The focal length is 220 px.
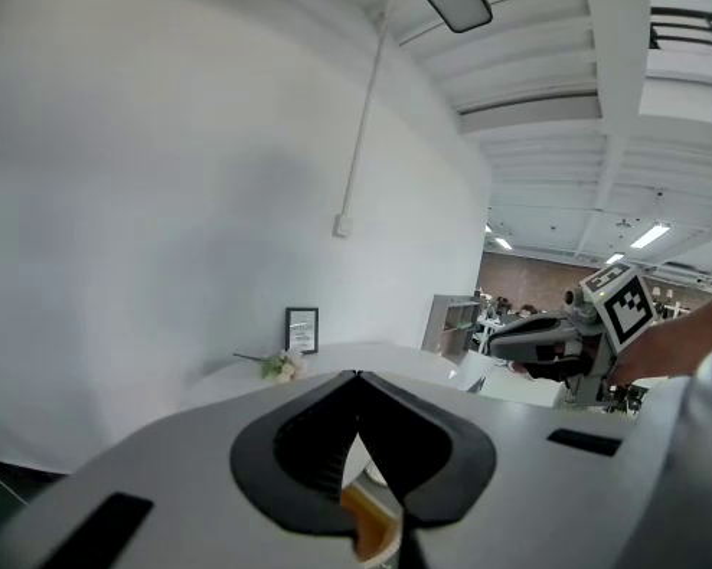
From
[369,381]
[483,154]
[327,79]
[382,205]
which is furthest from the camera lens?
[483,154]

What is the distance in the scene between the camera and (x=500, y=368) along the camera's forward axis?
360.7 cm

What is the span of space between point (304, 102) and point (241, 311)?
2.819 ft

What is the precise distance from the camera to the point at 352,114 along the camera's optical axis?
83.9 centimetres

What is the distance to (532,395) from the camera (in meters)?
2.677

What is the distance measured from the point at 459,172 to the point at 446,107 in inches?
21.29

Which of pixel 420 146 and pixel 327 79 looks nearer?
pixel 327 79

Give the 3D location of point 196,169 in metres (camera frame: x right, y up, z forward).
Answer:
(-0.506, 0.353, 0.540)

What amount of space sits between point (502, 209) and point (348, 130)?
3778mm

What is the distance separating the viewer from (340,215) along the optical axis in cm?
91.0

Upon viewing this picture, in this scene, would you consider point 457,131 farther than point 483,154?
No

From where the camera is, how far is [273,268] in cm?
80.4

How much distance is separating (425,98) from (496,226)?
4.457 metres

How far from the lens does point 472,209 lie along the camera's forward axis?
187.8 cm

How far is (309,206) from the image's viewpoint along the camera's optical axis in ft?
2.740

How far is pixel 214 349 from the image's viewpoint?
0.718m

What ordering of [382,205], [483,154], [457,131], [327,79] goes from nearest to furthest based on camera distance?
[327,79]
[382,205]
[457,131]
[483,154]

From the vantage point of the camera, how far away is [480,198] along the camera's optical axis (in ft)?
6.497

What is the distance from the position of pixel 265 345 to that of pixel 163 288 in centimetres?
44.2

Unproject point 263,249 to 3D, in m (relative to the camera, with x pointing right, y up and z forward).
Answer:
(-0.344, 0.124, 0.762)

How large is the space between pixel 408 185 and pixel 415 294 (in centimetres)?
73.8

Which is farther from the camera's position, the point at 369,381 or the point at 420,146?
the point at 420,146

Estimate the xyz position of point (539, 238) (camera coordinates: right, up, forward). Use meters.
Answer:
(4.610, 1.080, 4.369)
